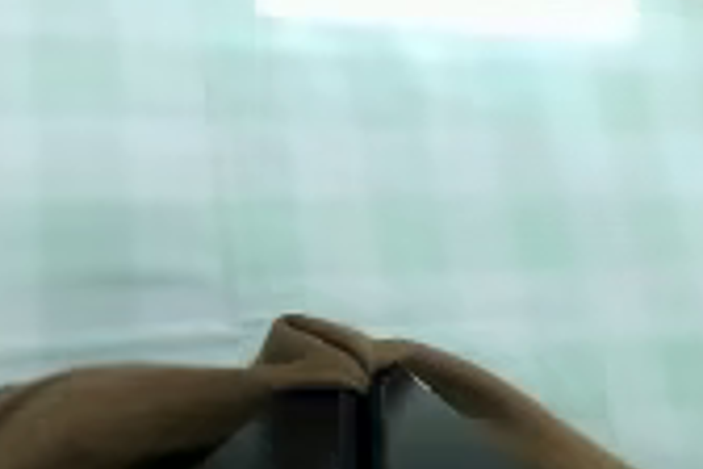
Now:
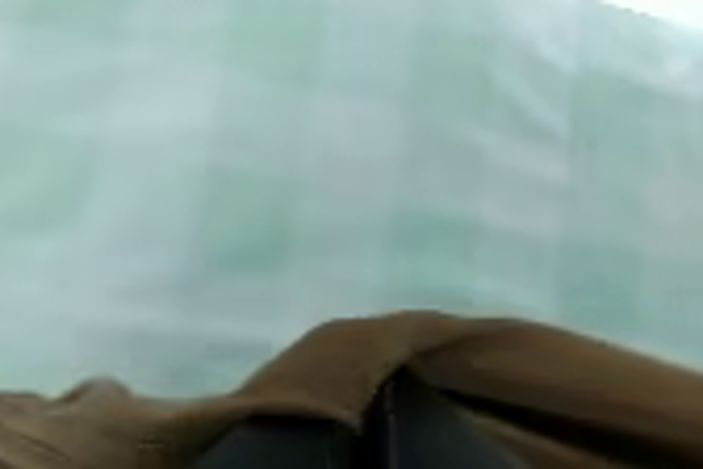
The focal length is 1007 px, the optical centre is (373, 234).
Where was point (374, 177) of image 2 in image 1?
out of view
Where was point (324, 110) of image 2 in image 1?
out of view
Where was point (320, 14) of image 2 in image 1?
out of view
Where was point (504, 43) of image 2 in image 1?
[89, 38]
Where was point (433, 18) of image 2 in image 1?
[11, 25]
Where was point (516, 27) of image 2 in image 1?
[100, 21]
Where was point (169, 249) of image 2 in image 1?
out of view
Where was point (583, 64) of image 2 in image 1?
[174, 46]
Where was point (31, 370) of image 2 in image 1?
out of view
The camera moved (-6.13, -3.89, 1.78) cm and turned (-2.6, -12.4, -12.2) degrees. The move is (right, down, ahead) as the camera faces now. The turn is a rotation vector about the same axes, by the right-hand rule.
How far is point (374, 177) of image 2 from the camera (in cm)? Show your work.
In image 1: out of view, so can't triangulate
Depth by eye ~ 40.9 cm
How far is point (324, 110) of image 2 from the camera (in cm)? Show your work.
In image 1: out of view, so can't triangulate
Depth by eye ~ 41.0 cm
